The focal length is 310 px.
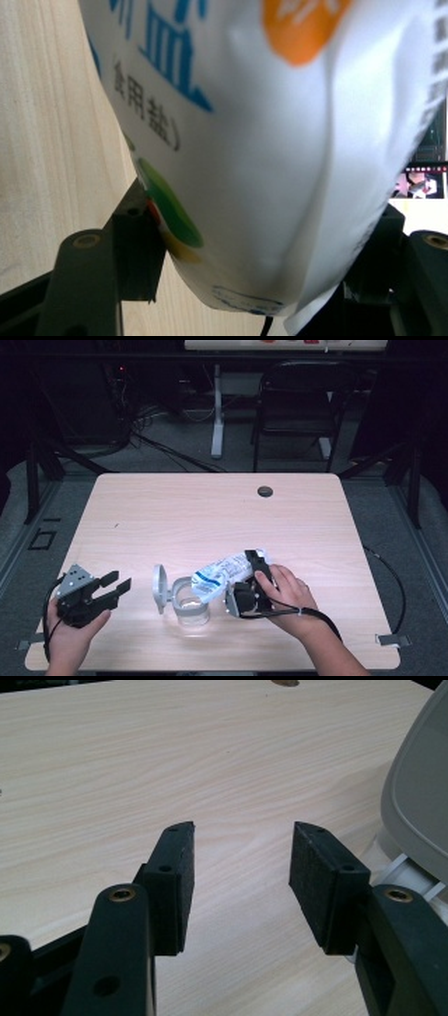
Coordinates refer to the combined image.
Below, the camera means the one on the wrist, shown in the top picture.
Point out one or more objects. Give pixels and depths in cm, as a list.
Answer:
- bag (269, 140): 4.5 cm

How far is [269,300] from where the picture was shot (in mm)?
73

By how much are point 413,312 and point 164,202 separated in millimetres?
59

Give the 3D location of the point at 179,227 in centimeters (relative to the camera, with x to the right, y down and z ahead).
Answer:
(-0.9, 1.3, 6.5)

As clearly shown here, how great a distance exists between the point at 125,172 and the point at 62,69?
0.08 metres

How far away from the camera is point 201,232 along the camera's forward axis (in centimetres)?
6.2

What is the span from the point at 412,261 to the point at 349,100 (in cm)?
4.4

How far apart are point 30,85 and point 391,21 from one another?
0.532 feet

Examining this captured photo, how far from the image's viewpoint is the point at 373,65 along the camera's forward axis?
41 mm

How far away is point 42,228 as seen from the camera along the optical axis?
149 mm

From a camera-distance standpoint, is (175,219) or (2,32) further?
(2,32)

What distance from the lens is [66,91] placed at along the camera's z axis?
0.17m

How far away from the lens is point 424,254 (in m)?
0.07

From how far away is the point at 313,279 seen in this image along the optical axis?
0.07m

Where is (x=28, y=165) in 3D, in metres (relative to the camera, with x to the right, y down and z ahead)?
(-0.095, -0.001, 0.145)

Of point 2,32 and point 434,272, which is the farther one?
point 2,32

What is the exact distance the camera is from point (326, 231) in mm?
56

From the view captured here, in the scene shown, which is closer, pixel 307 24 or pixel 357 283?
pixel 307 24
